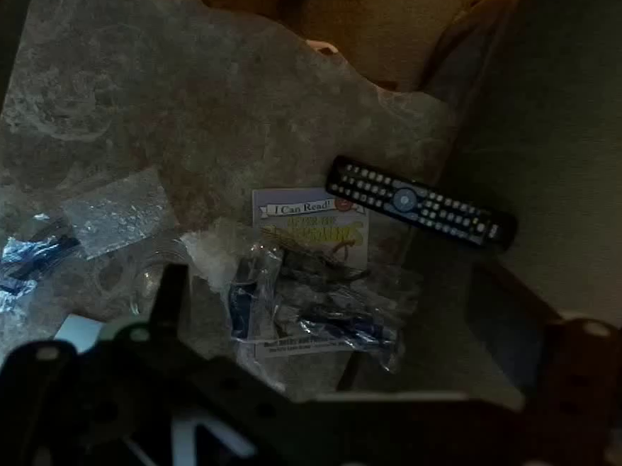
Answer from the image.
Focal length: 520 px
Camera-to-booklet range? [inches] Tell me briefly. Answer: I'd say 26.5 inches.
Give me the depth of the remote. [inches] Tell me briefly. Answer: The remote sits about 22.9 inches away.
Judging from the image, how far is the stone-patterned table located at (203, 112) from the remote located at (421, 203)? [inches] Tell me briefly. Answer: I get 11.0 inches.
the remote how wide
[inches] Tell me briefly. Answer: 1.9 inches, roughly.
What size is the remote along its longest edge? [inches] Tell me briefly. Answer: Around 8.5 inches long.
